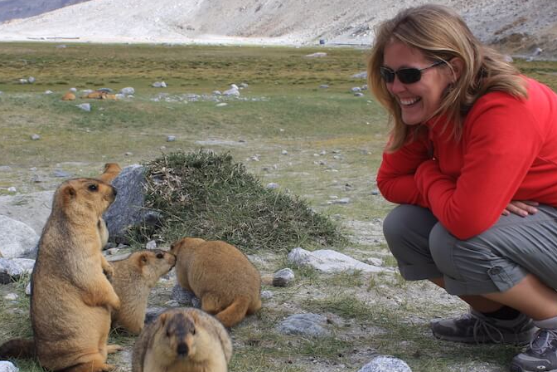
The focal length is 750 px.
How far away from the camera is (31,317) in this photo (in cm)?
466

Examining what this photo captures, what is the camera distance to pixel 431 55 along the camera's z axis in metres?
4.17

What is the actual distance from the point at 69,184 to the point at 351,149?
10925 millimetres

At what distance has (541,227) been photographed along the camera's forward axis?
168 inches

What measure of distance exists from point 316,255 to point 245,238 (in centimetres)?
95

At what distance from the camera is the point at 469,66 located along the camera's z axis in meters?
4.14

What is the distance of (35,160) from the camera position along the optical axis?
13.7 m

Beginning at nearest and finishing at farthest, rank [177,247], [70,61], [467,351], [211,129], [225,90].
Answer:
[467,351]
[177,247]
[211,129]
[225,90]
[70,61]

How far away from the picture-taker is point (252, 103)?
66.2 ft

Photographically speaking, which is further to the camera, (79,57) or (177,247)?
(79,57)

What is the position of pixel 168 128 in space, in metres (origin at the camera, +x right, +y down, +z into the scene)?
(-2.53, -1.32, 17.23)

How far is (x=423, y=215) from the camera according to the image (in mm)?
4699

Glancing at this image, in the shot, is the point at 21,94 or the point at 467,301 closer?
the point at 467,301

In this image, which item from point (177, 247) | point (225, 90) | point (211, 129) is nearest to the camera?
point (177, 247)

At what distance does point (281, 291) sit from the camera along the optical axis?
20.3 ft

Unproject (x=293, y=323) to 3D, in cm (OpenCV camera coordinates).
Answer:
(10, 96, 523)

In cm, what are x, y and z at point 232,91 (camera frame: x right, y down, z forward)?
(-145, -295, 2366)

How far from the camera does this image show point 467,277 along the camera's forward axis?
4.31m

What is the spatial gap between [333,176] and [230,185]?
4.30 metres

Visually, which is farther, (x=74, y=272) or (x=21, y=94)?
(x=21, y=94)

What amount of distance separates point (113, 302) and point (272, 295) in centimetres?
157

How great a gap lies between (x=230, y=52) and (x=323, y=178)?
182 feet

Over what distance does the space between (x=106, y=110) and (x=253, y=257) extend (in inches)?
464
